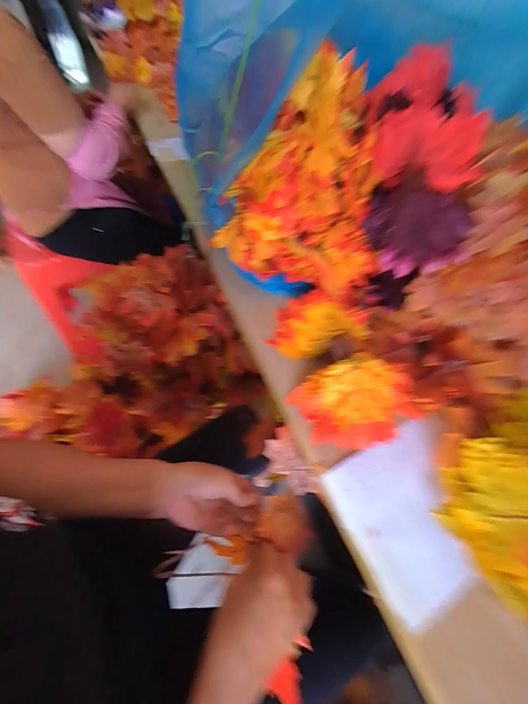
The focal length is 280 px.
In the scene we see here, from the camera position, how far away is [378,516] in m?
0.284

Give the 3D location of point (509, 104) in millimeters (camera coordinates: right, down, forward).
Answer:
(482, -485, 542)

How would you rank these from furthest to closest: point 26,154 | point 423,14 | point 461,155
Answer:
1. point 26,154
2. point 423,14
3. point 461,155

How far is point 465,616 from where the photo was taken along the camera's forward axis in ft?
0.783

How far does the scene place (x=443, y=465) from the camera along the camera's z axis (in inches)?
11.42

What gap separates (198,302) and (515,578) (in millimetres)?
547

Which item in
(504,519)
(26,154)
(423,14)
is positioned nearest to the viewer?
(504,519)

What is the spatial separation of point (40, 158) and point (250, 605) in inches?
38.34

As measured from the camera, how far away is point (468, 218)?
0.373m

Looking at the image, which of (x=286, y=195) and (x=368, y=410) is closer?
(x=368, y=410)

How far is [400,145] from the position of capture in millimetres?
361

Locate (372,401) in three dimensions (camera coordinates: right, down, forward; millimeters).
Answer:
(114, 53, 292)

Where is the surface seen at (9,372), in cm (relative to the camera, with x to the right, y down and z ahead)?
(-129.2, 10.2, 140.6)

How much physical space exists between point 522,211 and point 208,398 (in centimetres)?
62.9

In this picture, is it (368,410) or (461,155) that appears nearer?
(368,410)

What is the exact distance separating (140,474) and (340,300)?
358 millimetres

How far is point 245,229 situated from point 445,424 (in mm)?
370

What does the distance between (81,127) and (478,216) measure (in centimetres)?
90.4

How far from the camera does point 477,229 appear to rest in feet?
1.205

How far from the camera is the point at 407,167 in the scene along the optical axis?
34.9 cm

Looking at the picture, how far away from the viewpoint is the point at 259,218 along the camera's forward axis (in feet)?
1.332

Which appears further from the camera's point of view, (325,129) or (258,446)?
(258,446)

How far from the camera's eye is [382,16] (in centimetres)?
38.9
